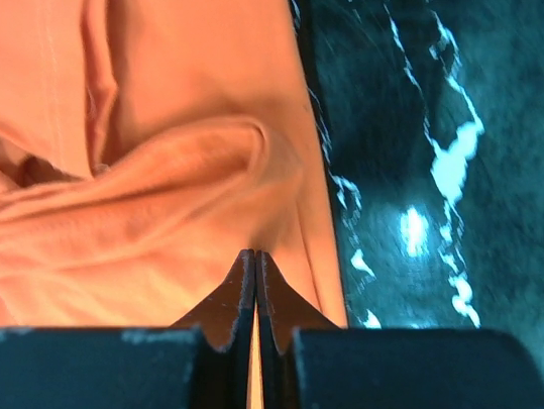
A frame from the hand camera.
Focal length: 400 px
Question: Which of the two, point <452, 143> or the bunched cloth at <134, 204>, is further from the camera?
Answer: The bunched cloth at <134, 204> lies farther out.

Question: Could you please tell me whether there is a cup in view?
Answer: No, there is no cup in view.

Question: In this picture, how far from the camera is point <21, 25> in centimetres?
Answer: Close to 13.0 cm.

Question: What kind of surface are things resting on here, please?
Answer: A shiny, dark green marbled surface with white veins

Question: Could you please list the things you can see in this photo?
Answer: I can see an orange cloth, a dark marbled surface with white veins, and the gripper's jaws.

